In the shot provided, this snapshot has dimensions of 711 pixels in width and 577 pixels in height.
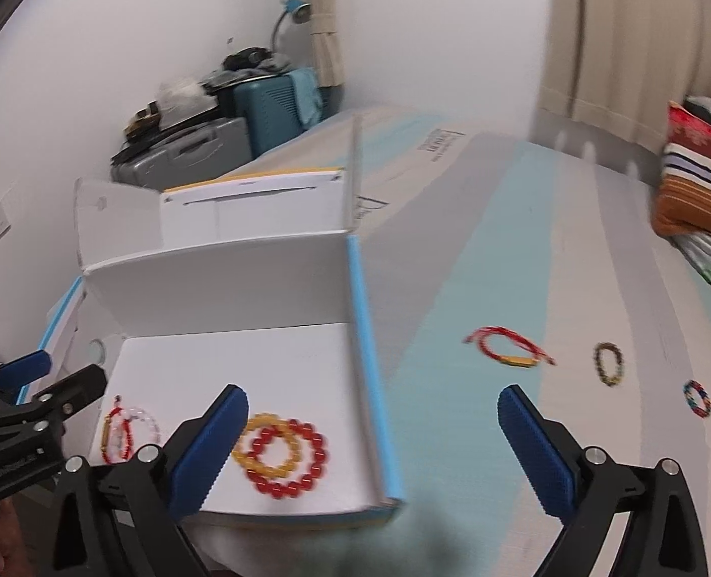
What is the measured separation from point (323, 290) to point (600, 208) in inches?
30.43

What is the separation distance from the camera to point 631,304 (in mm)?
365

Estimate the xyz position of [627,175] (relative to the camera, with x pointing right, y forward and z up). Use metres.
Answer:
(0.977, 0.751, 0.434)

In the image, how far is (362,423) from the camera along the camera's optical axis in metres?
0.265

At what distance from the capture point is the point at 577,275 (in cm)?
42.6

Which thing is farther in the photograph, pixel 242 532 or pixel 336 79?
pixel 336 79

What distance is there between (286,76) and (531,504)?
4.346ft

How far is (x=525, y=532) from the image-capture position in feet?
0.555

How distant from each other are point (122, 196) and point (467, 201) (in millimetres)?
652

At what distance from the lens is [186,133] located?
0.786m

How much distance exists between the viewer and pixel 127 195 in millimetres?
371

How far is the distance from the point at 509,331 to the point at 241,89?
1082mm

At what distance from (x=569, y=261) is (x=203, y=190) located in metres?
0.658

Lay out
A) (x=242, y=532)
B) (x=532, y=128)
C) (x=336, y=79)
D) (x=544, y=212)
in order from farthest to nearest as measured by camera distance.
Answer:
(x=336, y=79) → (x=532, y=128) → (x=544, y=212) → (x=242, y=532)

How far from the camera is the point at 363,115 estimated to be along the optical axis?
3.573 ft

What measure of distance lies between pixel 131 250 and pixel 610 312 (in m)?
0.739

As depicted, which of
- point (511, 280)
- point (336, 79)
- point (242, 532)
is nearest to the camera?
point (242, 532)

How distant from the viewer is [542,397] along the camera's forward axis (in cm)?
26.5

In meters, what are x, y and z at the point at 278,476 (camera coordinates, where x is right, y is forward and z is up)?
(-0.068, 0.223, -0.158)

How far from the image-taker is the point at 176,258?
0.283m

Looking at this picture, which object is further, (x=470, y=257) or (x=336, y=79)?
(x=336, y=79)

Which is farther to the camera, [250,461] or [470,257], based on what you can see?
[470,257]

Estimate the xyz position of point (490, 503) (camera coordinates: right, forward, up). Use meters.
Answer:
(0.111, 0.197, -0.181)
